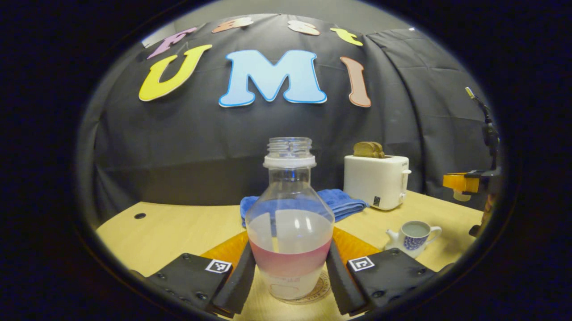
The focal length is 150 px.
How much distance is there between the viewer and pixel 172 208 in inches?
15.64

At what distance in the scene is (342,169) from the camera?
0.510 meters

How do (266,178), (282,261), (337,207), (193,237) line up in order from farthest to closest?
(266,178) > (337,207) > (193,237) > (282,261)

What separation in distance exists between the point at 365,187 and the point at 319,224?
402 millimetres

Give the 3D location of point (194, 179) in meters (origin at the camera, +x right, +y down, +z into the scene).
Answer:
(-0.318, 0.059, 0.419)

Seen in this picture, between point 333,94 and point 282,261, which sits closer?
point 282,261

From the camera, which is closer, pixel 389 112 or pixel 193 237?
pixel 193 237

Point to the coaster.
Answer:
[320, 292]

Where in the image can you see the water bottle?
[289,223]

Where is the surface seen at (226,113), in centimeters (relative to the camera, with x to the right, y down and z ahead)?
(-19.5, -18.9, 41.4)

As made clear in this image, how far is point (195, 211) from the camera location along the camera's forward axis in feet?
1.349

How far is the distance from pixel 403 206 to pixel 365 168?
0.205m

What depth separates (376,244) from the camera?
207mm

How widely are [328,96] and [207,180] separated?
55.4cm

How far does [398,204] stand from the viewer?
329mm

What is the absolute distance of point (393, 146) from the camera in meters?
0.556

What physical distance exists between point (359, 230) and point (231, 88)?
621mm

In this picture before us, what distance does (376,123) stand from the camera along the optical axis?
0.533 m

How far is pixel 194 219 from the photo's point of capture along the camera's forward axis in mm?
354
